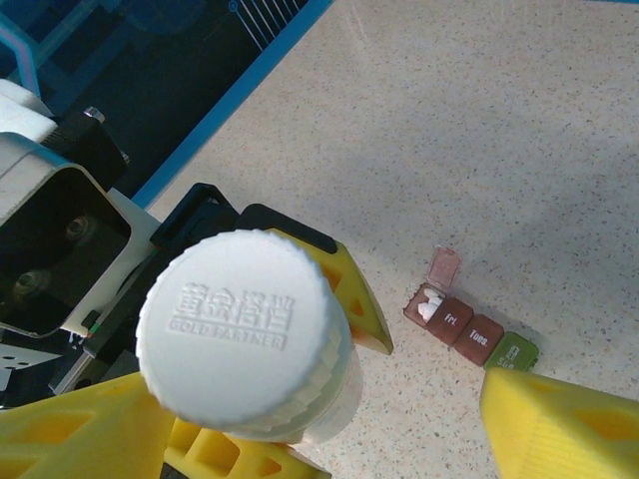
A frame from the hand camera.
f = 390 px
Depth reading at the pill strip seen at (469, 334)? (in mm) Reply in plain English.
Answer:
The camera sees the pill strip seen at (469, 334) at a depth of 337 millimetres.
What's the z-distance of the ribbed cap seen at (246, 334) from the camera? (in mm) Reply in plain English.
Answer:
Looking through the camera, the ribbed cap seen at (246, 334) is about 76 millimetres away.
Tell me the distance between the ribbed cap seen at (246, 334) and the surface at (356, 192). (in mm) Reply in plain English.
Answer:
Straight-line distance, the ribbed cap seen at (246, 334) to the surface at (356, 192): 426 millimetres.
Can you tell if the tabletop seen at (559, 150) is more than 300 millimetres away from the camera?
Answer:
Yes.
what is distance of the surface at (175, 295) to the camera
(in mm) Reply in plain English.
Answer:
From the viewpoint of this photo, the surface at (175, 295) is 81 millimetres away.
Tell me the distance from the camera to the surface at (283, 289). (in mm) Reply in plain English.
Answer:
Along the camera's viewing axis, the surface at (283, 289) is 81 millimetres out.
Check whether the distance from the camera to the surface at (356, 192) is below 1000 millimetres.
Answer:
Yes.
